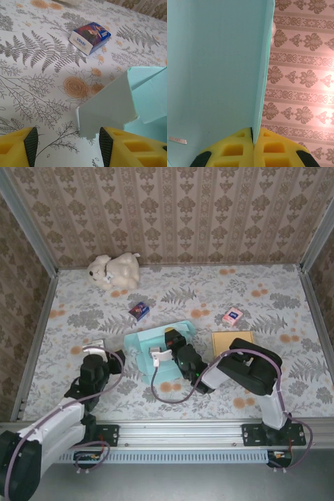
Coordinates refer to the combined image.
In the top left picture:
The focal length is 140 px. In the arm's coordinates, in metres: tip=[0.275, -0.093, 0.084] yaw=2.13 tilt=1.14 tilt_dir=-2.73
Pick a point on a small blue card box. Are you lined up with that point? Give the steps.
Small blue card box: pixel (90, 37)
Spot straight below the gripper: (48, 153)
Error right in the picture ≈ 0.056 m
Error up in the picture ≈ 0.191 m
Picture right, in the arm's axes = (cos(yaw), sin(yaw)) = (cos(2.13), sin(2.13)) = (-0.531, 0.848)
Picture up, in the arm's axes = (-sin(yaw), cos(yaw)) = (-0.848, -0.531)
Move = error right · picture right + error up · picture up = 0.056 · (-0.531, 0.848) + 0.191 · (-0.848, -0.531) = (-0.192, -0.054) m
Goal = tip + move = (0.275, -0.093) + (-0.192, -0.054) = (0.083, -0.147) m
Length of the move = √((-0.192)² + (-0.054)²) = 0.199 m
Lined up (within 0.02 m)? 0.199 ≥ 0.02, so no
